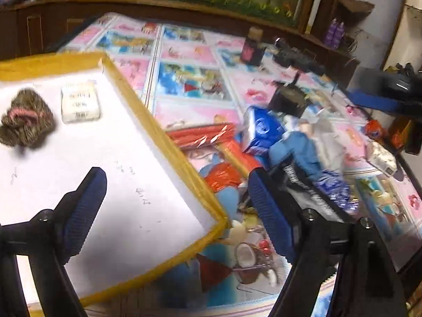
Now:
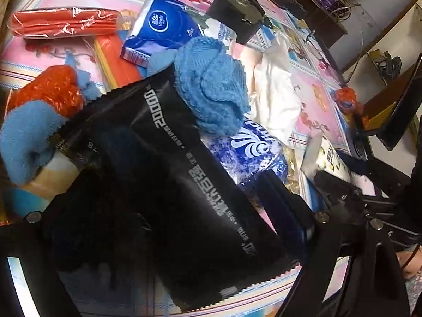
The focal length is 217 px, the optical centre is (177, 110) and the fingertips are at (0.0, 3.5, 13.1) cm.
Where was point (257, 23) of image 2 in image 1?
[305, 105]
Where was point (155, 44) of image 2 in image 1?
[265, 140]
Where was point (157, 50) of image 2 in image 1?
[268, 144]
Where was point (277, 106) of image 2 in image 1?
[332, 156]
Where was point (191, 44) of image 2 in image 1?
[288, 136]
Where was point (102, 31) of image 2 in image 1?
[226, 138]
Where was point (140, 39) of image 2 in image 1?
[257, 140]
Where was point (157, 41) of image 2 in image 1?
[265, 138]
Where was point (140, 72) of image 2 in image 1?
[257, 158]
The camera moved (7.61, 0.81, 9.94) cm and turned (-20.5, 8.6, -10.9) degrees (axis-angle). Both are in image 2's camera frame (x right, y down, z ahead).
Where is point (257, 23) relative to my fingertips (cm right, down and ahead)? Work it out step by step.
In image 1: (305, 105)
Lens distortion: too large to triangulate
Depth by eye ≈ 19.7 cm
Right of the camera ≈ 8.0 cm
Down from the camera ≈ -8.9 cm
From the fingertips = (right, down, depth) - fingertips = (8.0, -8.9, 19.7) - (0.0, 3.5, 13.1) = (8.0, -12.4, 6.6) cm
Would closing now pinch that exact spot? no
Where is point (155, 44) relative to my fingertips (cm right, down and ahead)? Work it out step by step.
In image 1: (265, 140)
Lens distortion: too large to triangulate
Depth by eye ≈ 13.5 cm
Right of the camera = (x - centre x) × depth / focal length = (155 - 177) × 13.5 / 217 = -1.4 cm
Down from the camera = (y - centre y) × depth / focal length = (44 - 110) × 13.5 / 217 = -4.1 cm
From the fingertips = (right, down, depth) - fingertips = (-1.4, -4.1, 13.5) - (0.0, 3.5, 13.1) = (-1.4, -7.6, 0.4) cm
Would closing now pinch that exact spot? no
